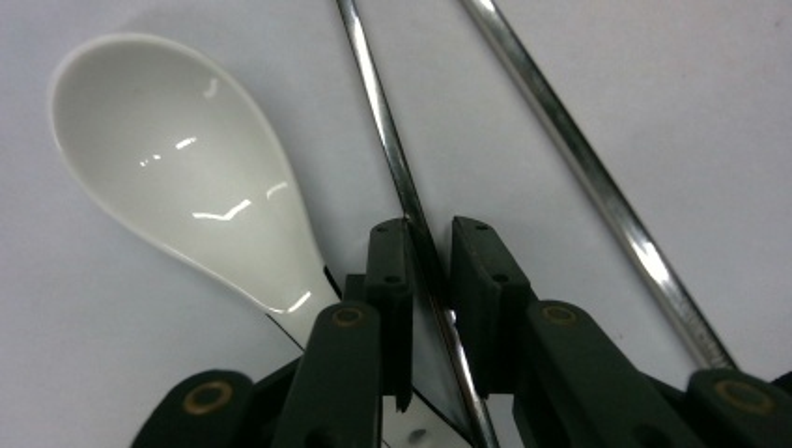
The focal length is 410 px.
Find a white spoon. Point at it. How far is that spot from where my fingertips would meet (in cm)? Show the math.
Where the fingertips would meet: at (432, 247), depth ≈ 11.2 cm
White spoon: at (185, 185), depth ≈ 8.8 cm
Ahead = object depth − fingertip depth = 8.8 − 11.2 = -2.4 cm
Right of the fingertips ≈ -5.6 cm
Down from the fingertips ≈ -1.5 cm
Distance = √(ahead² + right² + down²) = √((-2.4)² + (-5.6)² + (-1.5)²) = 6.3 cm
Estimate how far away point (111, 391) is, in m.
0.112
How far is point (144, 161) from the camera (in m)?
0.086
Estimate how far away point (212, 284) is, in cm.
10.8
